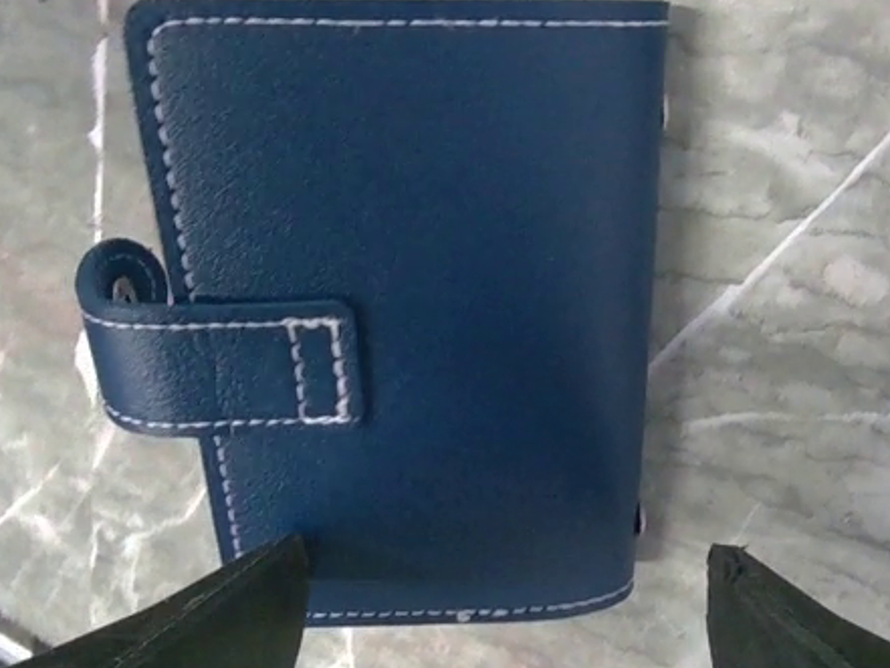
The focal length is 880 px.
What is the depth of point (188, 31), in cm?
11.4
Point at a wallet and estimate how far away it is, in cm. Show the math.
Pixel: (378, 327)
Endpoints: (83, 309), (648, 312)
Size in the image = sqrt((648 - 83)**2 + (312 - 309)**2) = 565 px
Physical size ~ 8.6 cm
Distance = focal length * physical size / size in the image = 880 * 8.6 / 565 = 13.4 cm
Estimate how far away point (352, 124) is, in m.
0.122
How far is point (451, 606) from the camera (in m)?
0.160
